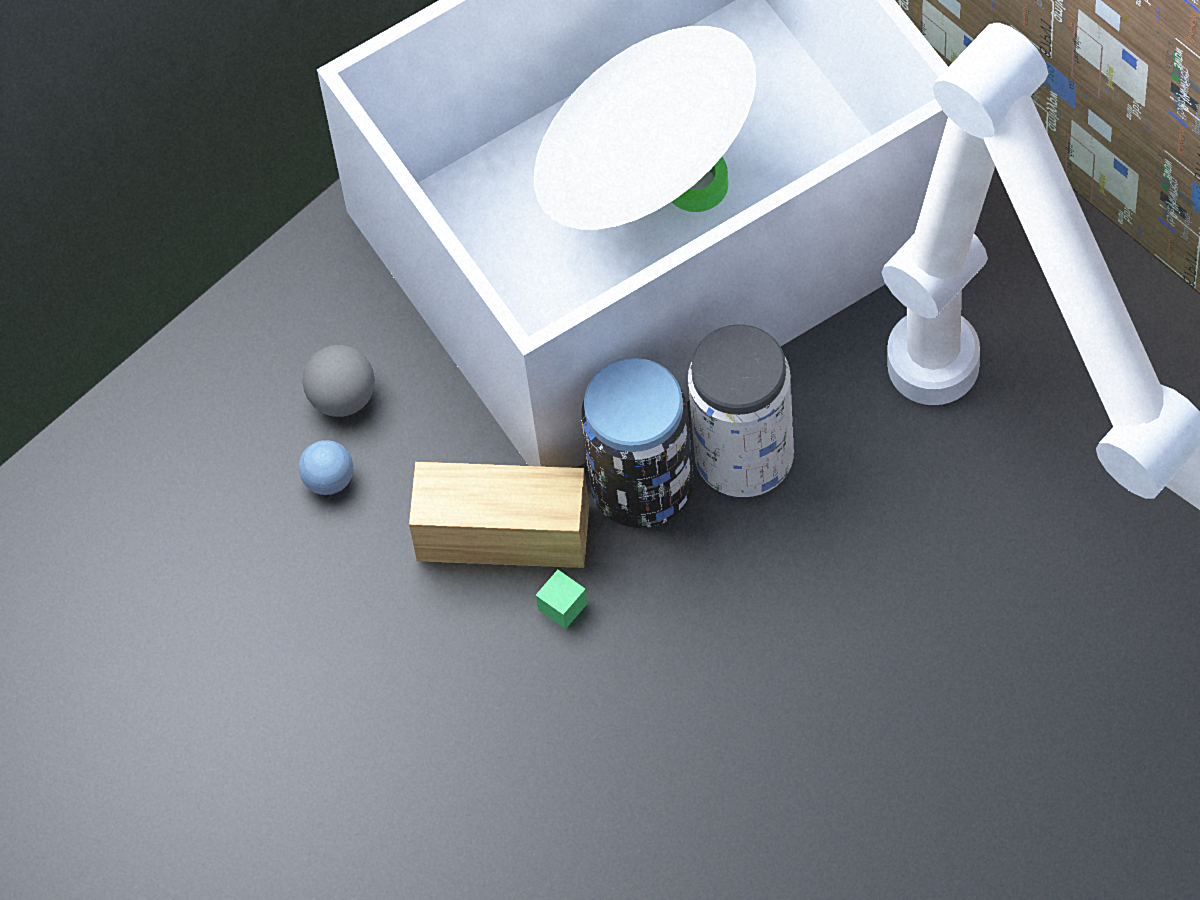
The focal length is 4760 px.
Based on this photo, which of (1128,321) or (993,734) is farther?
(993,734)

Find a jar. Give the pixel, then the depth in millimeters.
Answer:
[741,411], 3588 millimeters

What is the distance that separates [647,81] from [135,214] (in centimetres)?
66.4

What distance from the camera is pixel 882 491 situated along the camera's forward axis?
3.713 m

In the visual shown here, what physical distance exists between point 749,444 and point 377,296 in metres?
0.366

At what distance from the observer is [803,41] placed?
3886 mm

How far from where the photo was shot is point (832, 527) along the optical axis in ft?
12.143

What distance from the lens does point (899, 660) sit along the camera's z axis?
143.58 inches

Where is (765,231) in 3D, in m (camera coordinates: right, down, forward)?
(0.125, -0.165, 3.602)

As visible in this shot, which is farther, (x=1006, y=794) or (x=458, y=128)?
(x=458, y=128)

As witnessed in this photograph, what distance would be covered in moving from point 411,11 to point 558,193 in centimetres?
69.4

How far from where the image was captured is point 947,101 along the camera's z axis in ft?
10.869

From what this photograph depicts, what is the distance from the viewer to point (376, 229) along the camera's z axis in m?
3.783

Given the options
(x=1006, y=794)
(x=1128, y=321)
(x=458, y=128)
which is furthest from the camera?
(x=458, y=128)

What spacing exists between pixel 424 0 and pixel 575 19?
1.965 feet

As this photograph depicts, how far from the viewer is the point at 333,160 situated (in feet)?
14.607

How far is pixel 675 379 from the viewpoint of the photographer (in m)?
3.607

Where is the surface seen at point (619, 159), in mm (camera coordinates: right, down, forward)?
(15, -227, 3724)
